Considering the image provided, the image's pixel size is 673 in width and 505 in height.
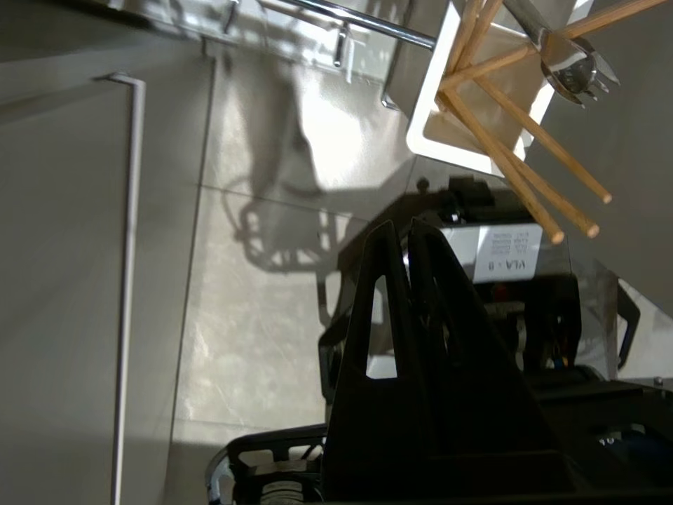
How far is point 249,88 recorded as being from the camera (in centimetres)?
84.0

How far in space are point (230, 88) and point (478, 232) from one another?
0.51 metres

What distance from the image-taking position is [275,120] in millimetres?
865

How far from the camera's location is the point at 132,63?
393 millimetres

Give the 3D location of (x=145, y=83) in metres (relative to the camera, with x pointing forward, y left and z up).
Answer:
(0.427, 0.172, 0.153)

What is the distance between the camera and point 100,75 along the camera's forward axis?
33.7 cm

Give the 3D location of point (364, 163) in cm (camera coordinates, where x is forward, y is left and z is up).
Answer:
(88.6, -5.4, 17.2)

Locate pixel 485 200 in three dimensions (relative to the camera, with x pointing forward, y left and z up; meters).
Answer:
(0.749, -0.250, 0.088)

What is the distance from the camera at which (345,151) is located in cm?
88.4

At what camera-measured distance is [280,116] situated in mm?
862

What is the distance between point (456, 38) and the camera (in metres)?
0.26

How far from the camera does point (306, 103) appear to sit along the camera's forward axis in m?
0.85

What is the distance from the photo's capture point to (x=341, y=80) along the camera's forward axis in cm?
82.8

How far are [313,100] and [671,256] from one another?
717 mm
